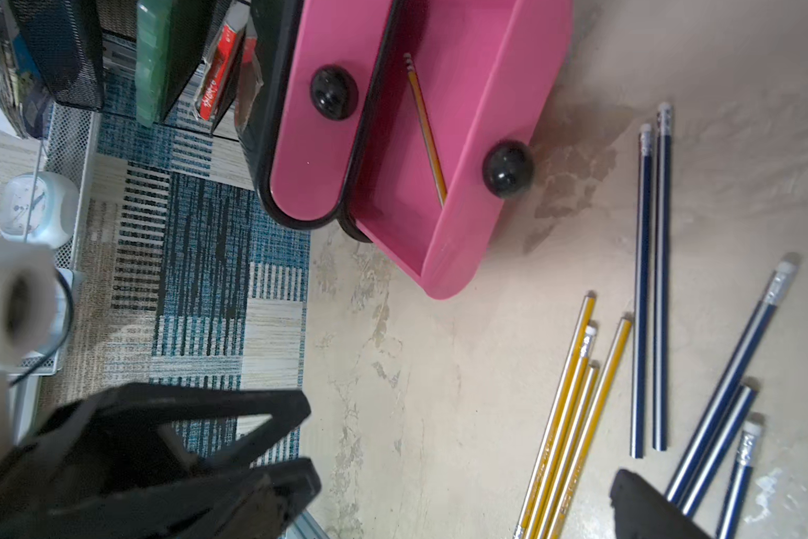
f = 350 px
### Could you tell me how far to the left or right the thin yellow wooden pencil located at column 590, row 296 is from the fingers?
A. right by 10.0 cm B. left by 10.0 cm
A. right by 10.0 cm

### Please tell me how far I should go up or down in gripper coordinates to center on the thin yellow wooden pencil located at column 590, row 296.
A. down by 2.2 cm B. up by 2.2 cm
A. down by 2.2 cm

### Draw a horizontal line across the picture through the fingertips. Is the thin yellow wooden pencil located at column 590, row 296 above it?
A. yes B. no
A. yes

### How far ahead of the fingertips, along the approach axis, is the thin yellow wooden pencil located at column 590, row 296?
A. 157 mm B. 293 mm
A. 157 mm

